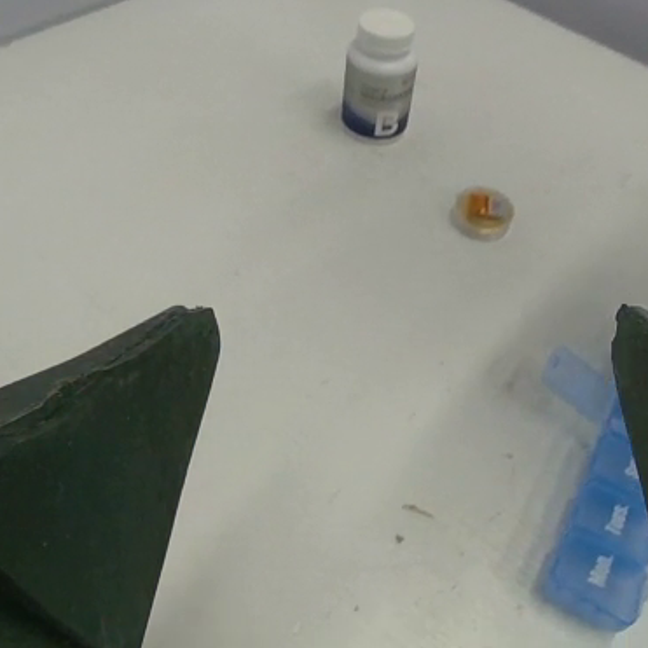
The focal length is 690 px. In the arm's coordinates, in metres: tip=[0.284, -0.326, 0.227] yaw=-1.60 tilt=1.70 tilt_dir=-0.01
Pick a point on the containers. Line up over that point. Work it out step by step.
Containers: pixel (601, 523)
Spot straight below the gripper: (343, 631)
Gap right in the image ≈ 0.113 m
Gap up in the image ≈ 0.043 m
Image right, in the arm's axes = (cos(yaw), sin(yaw)) = (cos(-1.60), sin(-1.60)) = (-0.029, -1.000)
Image up, in the arm's axes = (-sin(yaw), cos(yaw)) = (1.000, -0.029)
Move = gap right × image right + gap up × image up = 0.113 × (-0.029, -1.000) + 0.043 × (1.000, -0.029) = (0.040, -0.114) m
Goal = tip + move = (0.284, -0.326) + (0.040, -0.114) = (0.324, -0.440) m
Length of the move = √(0.040² + (-0.114)²) = 0.121 m
Lined up before moving (within 0.02 m)? 0.121 ≥ 0.02, so no
